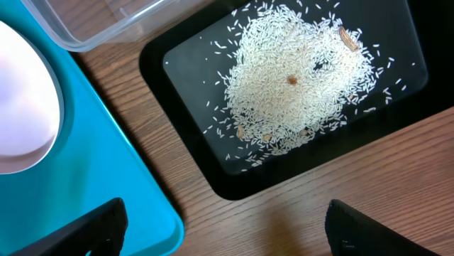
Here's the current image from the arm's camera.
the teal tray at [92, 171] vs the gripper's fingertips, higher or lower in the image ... Higher
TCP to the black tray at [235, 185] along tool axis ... 0.158 metres
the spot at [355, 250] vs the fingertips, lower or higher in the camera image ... Lower
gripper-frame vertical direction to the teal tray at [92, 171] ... Down
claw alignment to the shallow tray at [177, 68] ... Left by 0.054 metres; up by 0.024 metres
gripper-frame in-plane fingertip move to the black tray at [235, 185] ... Right by 0.012 metres; down by 0.112 metres
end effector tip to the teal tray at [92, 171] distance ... 0.267 metres
